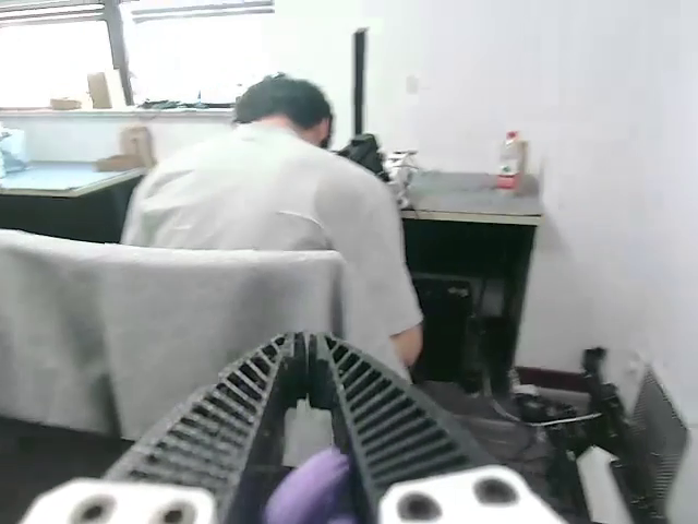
The photo places the spot at column 20, row 498 at a depth of 0.52 m.
As the crow flies, the spot at column 587, row 43 to the spot at column 238, row 189 is 1.21 m.
The range from the camera to the spot at column 36, row 405 is 0.65 m.
The camera sees the spot at column 238, row 189 at a depth of 0.66 m.
The z-distance from the camera to the spot at column 551, row 71 is 1.46 m.
